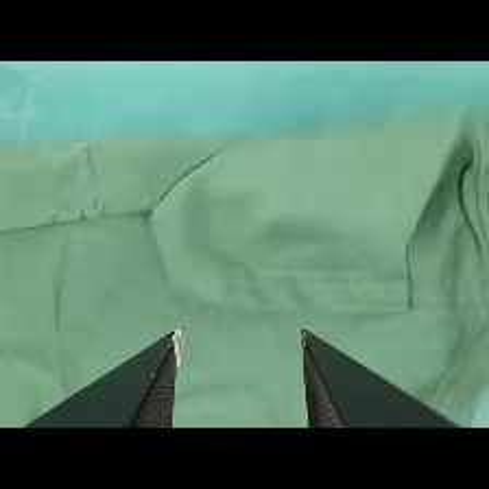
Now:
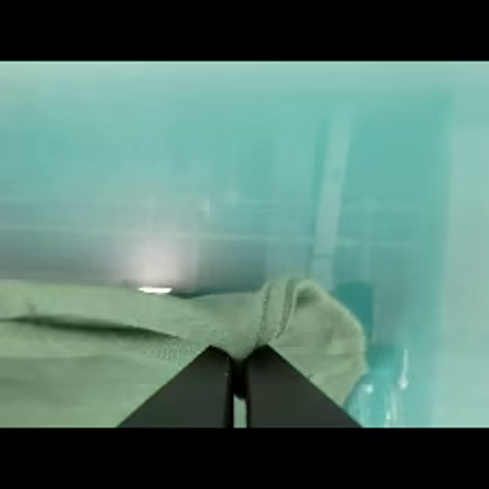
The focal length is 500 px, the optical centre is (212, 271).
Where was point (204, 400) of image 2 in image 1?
on the gripper
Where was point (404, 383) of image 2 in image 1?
out of view
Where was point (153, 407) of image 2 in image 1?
on the gripper
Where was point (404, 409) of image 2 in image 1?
out of view
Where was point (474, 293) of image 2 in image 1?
out of view
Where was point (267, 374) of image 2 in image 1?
on the gripper
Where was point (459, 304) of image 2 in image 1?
out of view
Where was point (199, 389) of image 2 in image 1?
on the gripper
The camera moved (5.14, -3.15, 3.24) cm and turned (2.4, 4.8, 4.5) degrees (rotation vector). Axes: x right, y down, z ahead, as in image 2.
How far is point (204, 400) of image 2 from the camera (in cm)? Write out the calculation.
Match in image 1: it moves with the camera, so can't triangulate
Depth by eye ≈ 11.6 cm
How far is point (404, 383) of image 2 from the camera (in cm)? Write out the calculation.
Match in image 1: out of view, so can't triangulate
Depth by eye ≈ 31.8 cm
